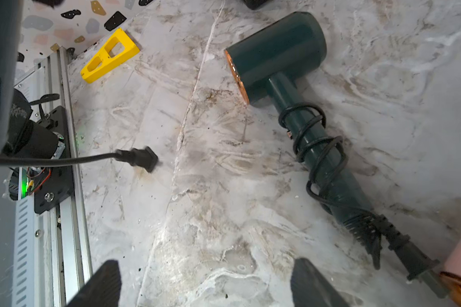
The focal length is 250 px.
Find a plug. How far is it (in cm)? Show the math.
Pixel: (142, 158)
Edge pixels: (124, 150), (157, 162)
Size in the image = sqrt((157 - 124)^2 + (162 - 150)^2) = 35 px
Actual size ≈ 5.0 cm
Depth = focal length * actual size / size in the image = 250 * 5.0 / 35 = 35.7 cm
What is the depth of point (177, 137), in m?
0.378
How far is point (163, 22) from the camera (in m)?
0.533
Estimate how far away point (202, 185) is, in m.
0.327
